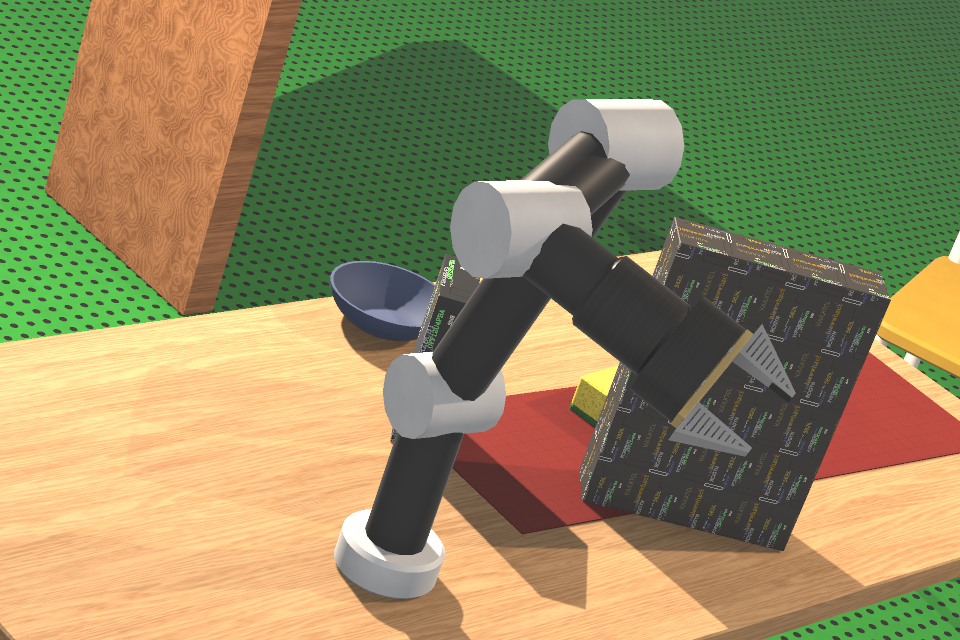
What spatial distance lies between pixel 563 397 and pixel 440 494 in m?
0.448

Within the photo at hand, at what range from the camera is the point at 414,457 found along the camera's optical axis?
6.779 feet

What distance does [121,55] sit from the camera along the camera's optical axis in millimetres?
4359

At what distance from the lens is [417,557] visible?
83.18 inches

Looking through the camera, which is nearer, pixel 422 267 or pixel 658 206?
pixel 422 267

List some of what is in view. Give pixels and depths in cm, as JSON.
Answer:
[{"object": "bowl", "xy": [382, 298], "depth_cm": 257.7}]

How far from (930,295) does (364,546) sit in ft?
7.459

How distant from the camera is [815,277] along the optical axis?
224.9 cm

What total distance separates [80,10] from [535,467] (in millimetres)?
3244

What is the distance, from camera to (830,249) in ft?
17.965

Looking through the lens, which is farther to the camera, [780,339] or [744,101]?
[744,101]

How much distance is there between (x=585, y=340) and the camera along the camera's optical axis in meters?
2.655

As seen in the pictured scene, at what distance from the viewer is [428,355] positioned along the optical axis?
2.042 meters

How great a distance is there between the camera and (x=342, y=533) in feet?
6.957

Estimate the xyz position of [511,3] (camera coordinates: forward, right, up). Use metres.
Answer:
(6.262, 0.080, 0.800)

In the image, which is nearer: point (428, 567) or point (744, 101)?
point (428, 567)

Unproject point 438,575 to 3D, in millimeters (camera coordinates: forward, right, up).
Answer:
(2164, -36, -223)

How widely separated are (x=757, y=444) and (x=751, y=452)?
1.0 centimetres
